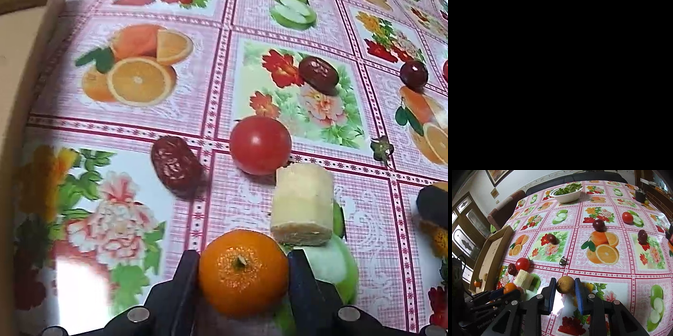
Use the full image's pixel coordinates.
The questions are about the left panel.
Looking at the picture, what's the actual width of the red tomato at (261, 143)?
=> about 3.1 cm
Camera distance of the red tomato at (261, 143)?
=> about 14.1 cm
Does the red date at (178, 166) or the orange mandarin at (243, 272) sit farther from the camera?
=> the red date
